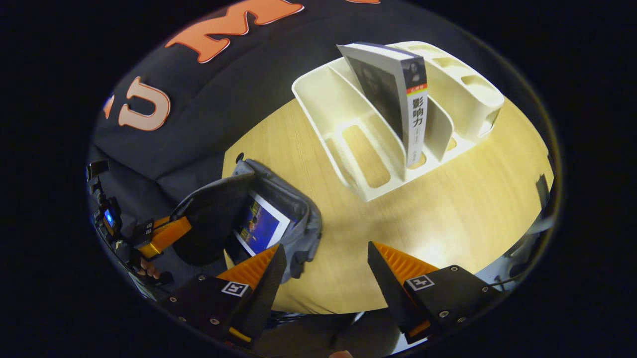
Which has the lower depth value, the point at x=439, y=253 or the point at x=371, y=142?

the point at x=439, y=253

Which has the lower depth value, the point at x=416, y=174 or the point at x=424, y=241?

the point at x=424, y=241

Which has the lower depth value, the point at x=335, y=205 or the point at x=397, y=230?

the point at x=397, y=230

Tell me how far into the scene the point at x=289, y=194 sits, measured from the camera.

around 367 mm

